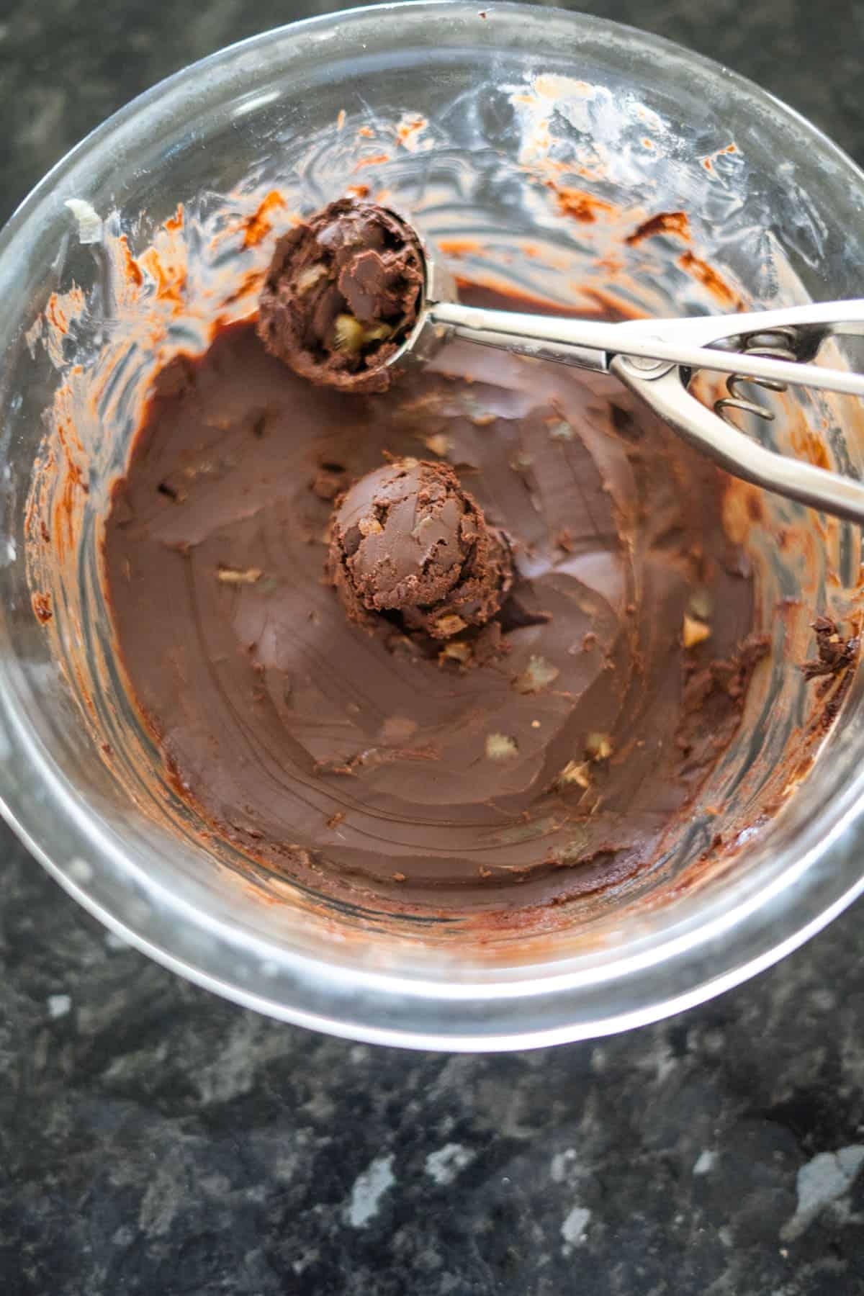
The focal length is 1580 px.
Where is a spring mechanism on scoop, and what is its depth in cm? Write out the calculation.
Location: (734, 382)
Opposite edges: (728, 423), (785, 328)
Span in the image = √((785 − 728)² + (423 − 328)²) = 111 px
Actual span ≈ 2.2 cm
Depth = focal length × actual span ÷ span in the image = 1580 × 2.2 ÷ 111 = 31.3 cm
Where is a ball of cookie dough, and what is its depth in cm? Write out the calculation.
Location: (342, 296)
Opposite edges: (315, 381), (371, 202)
Span in the image = √((371 − 315)² + (381 − 202)²) = 188 px
Actual span ≈ 4.1 cm
Depth = focal length × actual span ÷ span in the image = 1580 × 4.1 ÷ 188 = 34.5 cm
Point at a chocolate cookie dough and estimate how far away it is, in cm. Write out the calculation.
Location: (411, 699)
Opposite edges: (110, 518), (732, 725)
Span in the image = √((732 − 110)² + (725 − 518)²) = 656 px
Actual span ≈ 14.7 cm
Depth = focal length × actual span ÷ span in the image = 1580 × 14.7 ÷ 656 = 35.4 cm
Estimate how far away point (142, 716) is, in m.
0.353
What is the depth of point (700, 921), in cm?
32.0
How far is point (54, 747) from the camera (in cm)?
32.4
